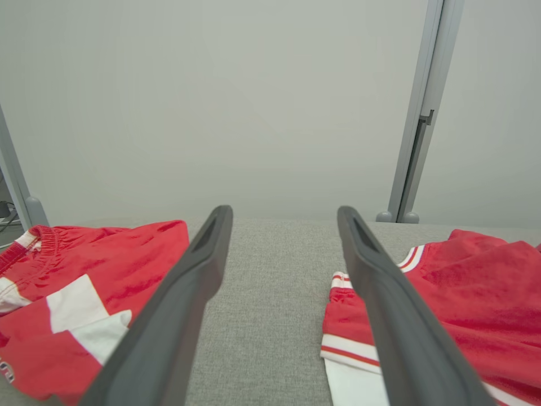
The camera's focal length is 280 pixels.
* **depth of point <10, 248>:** 35.8 centimetres.
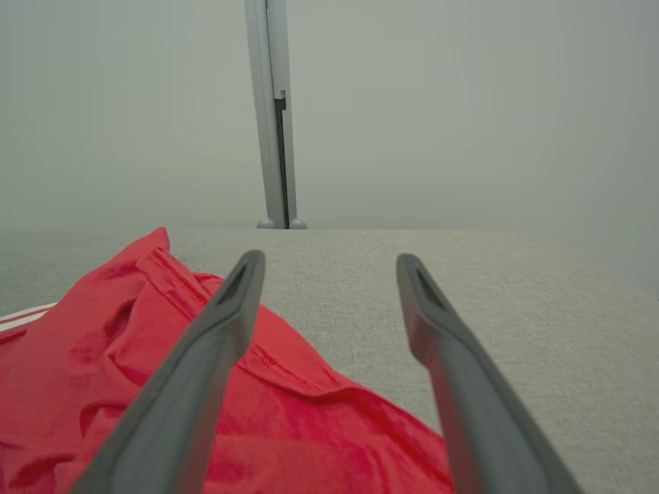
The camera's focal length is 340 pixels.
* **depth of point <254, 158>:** 66.3 centimetres.
